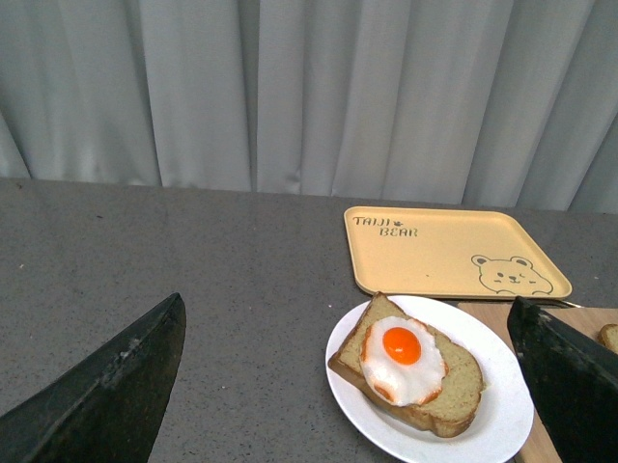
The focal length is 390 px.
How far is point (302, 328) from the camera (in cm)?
46.4
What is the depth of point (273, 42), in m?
0.585
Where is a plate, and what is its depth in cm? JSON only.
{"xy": [498, 431], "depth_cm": 34.3}
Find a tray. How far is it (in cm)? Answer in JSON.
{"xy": [432, 253], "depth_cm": 61.1}
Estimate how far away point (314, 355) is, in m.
0.430
